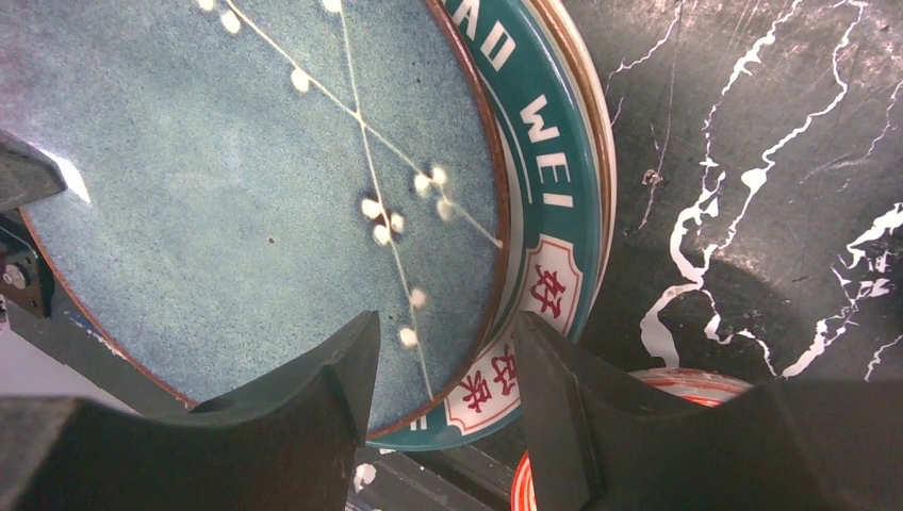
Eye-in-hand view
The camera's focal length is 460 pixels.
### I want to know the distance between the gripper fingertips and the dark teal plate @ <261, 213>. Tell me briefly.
The dark teal plate @ <261, 213> is 8.7 centimetres away.

